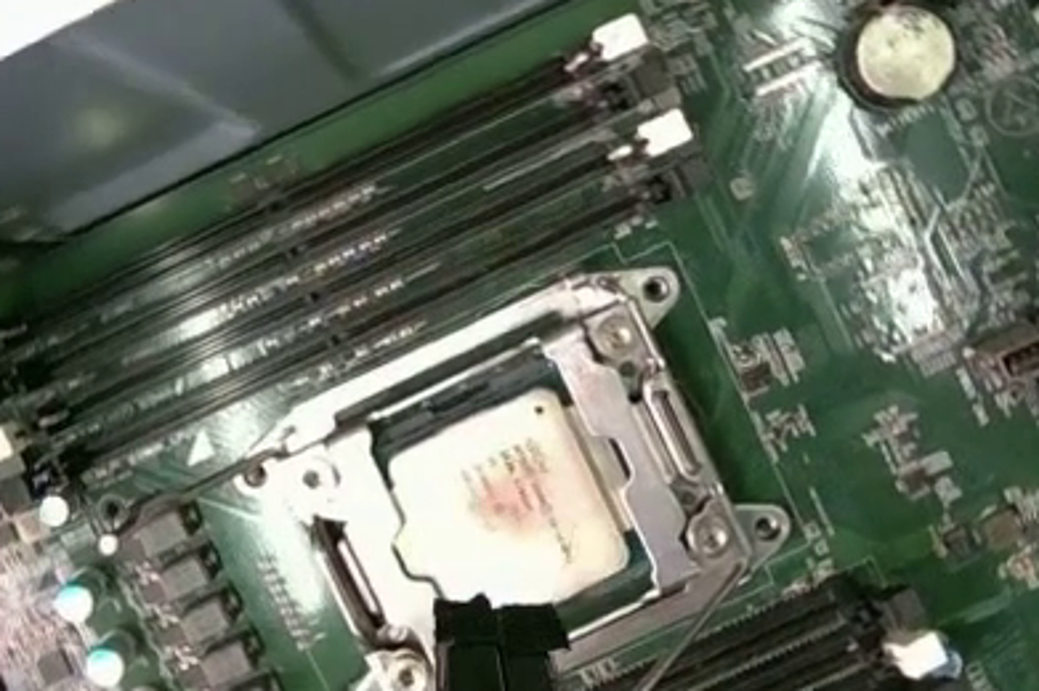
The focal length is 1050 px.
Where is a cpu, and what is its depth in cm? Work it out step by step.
Position in the image: (500, 500)
Edge pixels: (404, 565), (594, 470)
Size in pixels = sqrt((594 - 404)^2 + (565 - 470)^2) = 212 px
Physical size: about 4.4 cm
Distance = focal length * physical size / size in pixels = 1050 * 4.4 / 212 = 21.8 cm
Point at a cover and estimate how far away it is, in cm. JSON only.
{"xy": [660, 445], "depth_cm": 21.6}
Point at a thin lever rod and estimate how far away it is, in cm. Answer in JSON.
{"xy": [697, 620], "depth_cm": 22.1}
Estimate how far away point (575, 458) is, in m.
0.215
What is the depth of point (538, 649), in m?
0.135
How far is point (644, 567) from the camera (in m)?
0.218
